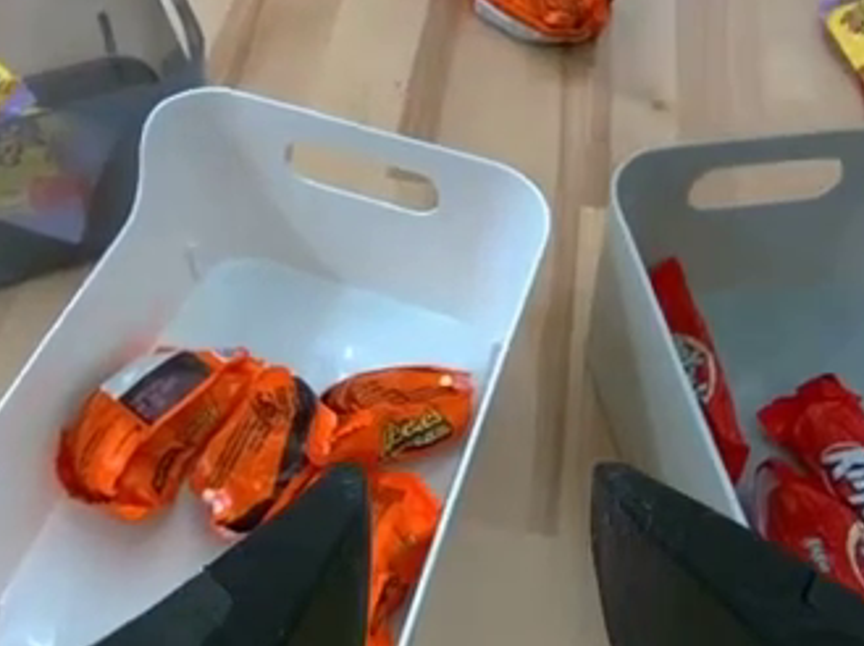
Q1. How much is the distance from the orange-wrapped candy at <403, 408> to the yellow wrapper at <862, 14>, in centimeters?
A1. ~34.0 cm

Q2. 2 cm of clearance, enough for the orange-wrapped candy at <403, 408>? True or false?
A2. False.

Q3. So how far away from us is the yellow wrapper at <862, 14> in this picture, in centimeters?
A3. It's roughly 43.6 cm from the lens.

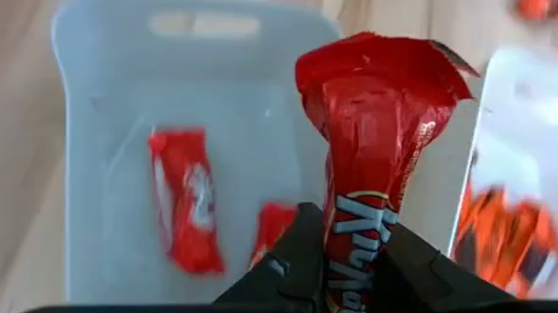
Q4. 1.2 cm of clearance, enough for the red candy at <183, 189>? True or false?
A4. False.

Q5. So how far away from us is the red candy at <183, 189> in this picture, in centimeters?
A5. It's roughly 22.1 cm from the lens.

